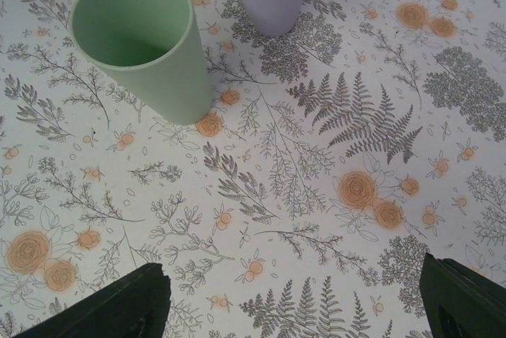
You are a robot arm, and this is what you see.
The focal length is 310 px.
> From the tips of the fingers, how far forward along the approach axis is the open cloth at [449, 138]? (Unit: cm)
approx. 25.8cm
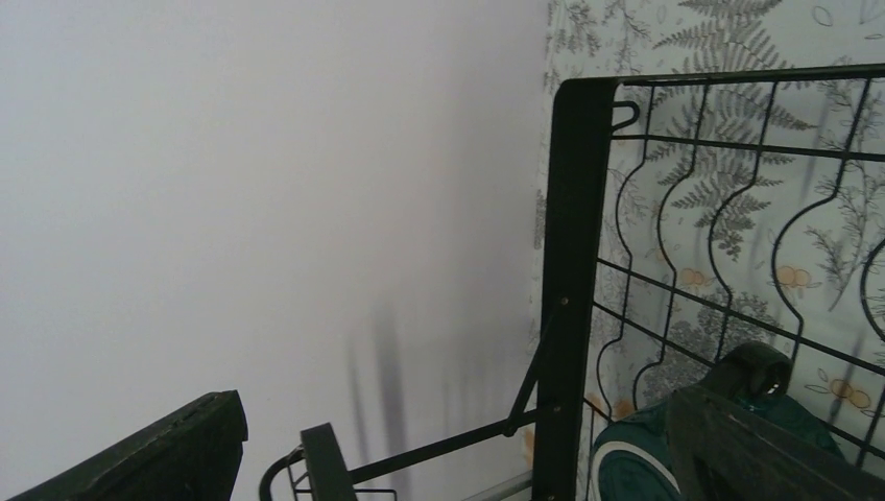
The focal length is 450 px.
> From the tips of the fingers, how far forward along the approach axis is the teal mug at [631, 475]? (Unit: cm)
approx. 8.0cm
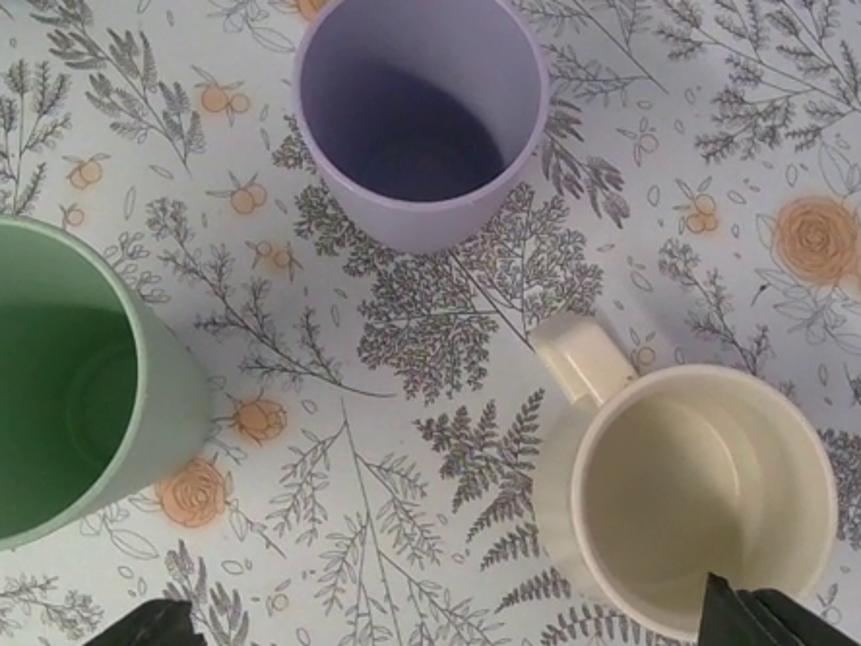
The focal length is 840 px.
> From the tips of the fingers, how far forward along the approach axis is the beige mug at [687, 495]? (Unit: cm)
approx. 21.4cm
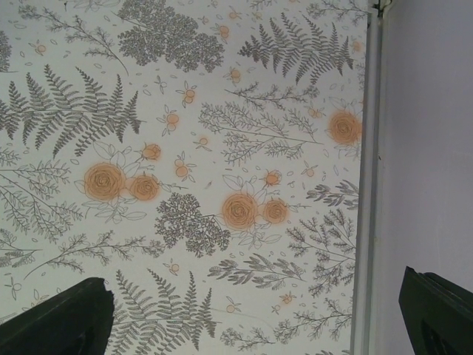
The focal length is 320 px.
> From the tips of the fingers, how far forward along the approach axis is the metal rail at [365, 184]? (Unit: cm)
approx. 29.6cm
